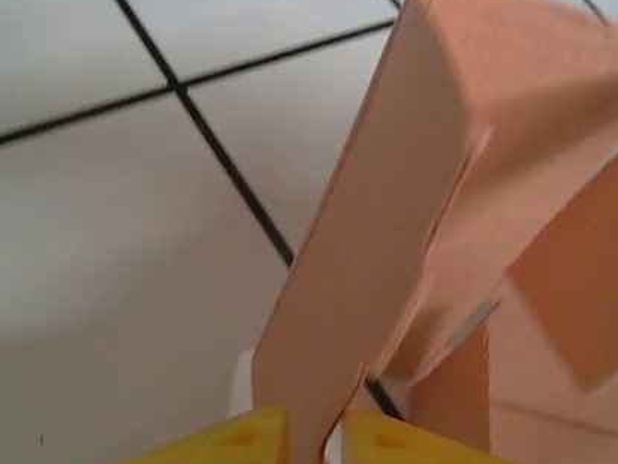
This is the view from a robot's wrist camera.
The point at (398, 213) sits 0.077 meters from the camera.
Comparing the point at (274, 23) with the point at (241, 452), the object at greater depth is the point at (274, 23).
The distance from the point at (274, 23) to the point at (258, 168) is 0.063 meters.
